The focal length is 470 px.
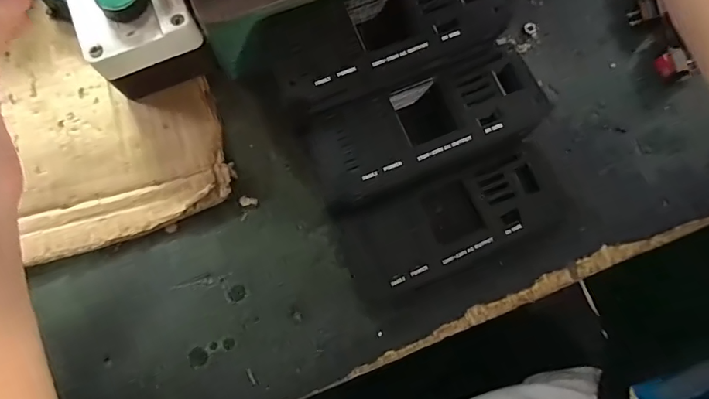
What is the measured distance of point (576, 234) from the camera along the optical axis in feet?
1.038

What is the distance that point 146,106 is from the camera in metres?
0.330

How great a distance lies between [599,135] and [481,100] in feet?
0.339

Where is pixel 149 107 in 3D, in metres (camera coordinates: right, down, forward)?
(-0.142, -0.064, 0.330)

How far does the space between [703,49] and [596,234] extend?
12.4 centimetres

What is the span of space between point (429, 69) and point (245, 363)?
0.695 ft

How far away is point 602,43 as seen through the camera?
13.68 inches

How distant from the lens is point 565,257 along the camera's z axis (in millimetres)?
312

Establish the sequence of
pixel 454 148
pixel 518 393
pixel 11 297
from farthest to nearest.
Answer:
pixel 518 393 > pixel 454 148 > pixel 11 297

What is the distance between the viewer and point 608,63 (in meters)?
0.345

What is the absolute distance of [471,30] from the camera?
0.941 ft

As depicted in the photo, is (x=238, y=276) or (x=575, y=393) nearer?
(x=238, y=276)

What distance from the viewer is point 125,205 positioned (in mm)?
312

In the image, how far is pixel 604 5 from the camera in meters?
0.352

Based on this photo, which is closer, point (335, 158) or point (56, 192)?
point (335, 158)

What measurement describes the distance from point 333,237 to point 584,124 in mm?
195

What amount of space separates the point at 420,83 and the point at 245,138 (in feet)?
0.415

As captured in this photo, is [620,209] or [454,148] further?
[620,209]

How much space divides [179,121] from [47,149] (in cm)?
8.9

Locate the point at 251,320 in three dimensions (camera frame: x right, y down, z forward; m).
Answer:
(-0.065, 0.077, 0.300)

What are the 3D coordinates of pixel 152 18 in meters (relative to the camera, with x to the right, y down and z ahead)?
(-0.123, -0.110, 0.289)

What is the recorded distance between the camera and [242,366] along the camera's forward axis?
0.291 metres

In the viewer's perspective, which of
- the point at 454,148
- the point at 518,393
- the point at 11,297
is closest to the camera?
the point at 11,297
